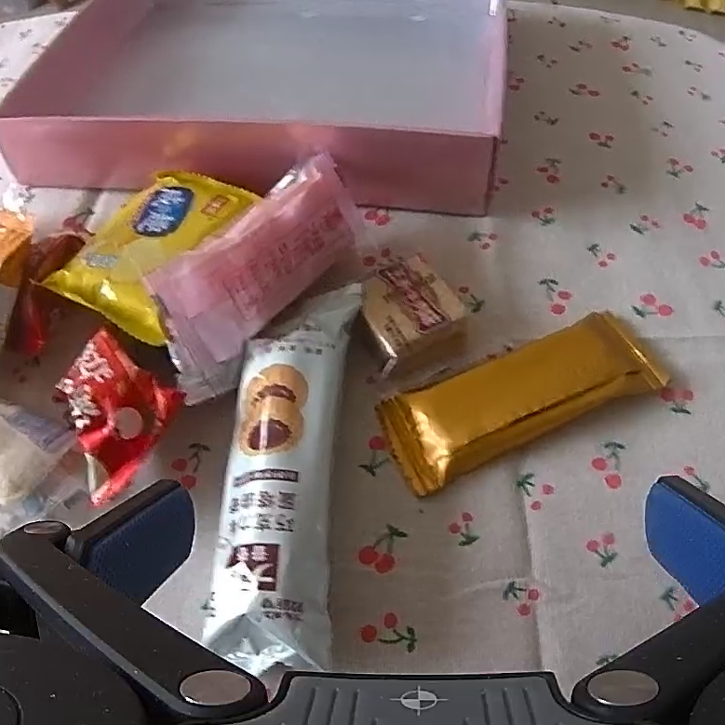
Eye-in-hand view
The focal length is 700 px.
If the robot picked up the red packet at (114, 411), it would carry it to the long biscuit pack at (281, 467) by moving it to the right in the frame.
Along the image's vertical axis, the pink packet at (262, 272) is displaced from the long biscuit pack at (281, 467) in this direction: up.
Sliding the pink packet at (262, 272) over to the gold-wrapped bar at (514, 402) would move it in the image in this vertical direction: down.
